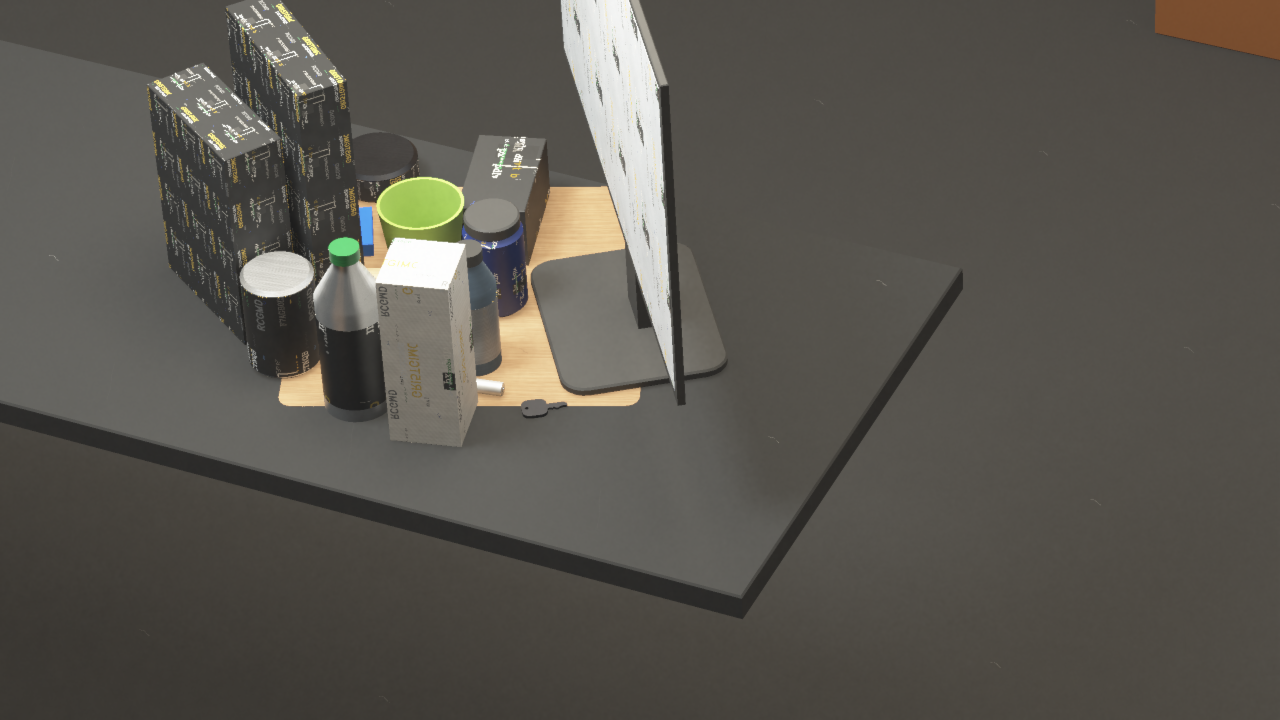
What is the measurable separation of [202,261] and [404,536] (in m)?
1.009

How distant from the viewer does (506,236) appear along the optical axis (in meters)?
5.647

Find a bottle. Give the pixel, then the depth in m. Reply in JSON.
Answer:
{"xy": [349, 337], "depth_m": 5.521}

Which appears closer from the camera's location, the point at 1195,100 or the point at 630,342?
the point at 630,342

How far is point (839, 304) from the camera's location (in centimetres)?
570.1

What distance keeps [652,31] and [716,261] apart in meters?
1.716

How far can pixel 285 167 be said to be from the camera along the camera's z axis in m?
5.633

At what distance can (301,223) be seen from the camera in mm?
5644

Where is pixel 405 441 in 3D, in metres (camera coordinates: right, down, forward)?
(-0.231, 0.080, 5.558)

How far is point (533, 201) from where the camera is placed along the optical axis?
5.777 metres

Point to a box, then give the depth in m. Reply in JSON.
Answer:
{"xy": [216, 187], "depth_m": 5.595}

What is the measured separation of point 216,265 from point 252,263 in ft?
0.237

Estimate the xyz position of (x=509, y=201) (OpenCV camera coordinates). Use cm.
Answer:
(-13.3, -16.2, 574.6)

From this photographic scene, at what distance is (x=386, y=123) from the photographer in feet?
23.995

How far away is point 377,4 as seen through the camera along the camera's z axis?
7.529 meters

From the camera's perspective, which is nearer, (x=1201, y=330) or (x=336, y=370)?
(x=336, y=370)

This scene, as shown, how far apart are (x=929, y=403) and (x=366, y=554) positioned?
2.347 ft

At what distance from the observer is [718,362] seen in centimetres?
561.9

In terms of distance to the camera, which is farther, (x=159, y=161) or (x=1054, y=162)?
(x=1054, y=162)
